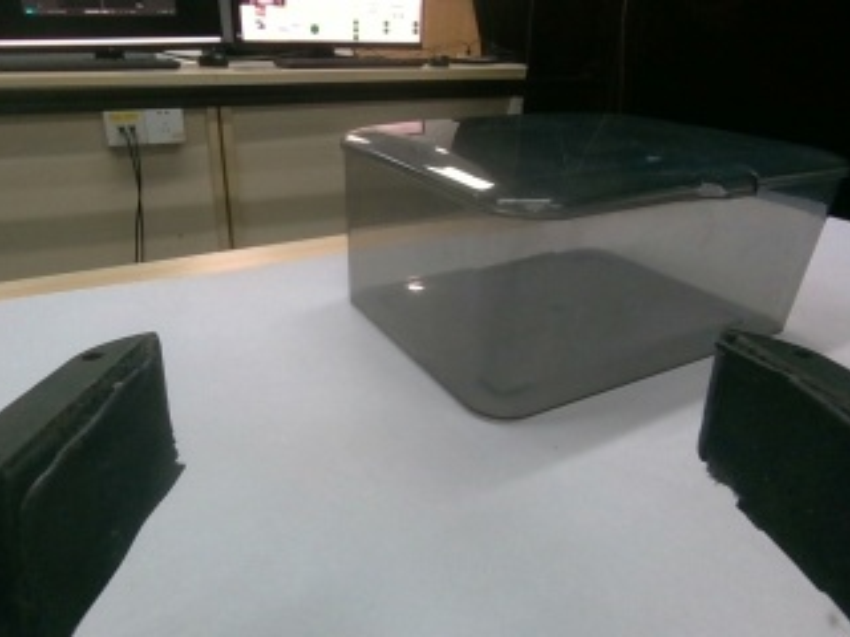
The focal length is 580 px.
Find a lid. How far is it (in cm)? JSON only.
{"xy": [561, 165], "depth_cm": 25.6}
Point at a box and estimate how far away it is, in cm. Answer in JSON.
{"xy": [577, 237], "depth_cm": 22.5}
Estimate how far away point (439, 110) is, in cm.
167.0
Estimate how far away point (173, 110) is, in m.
1.312
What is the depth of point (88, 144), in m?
1.276
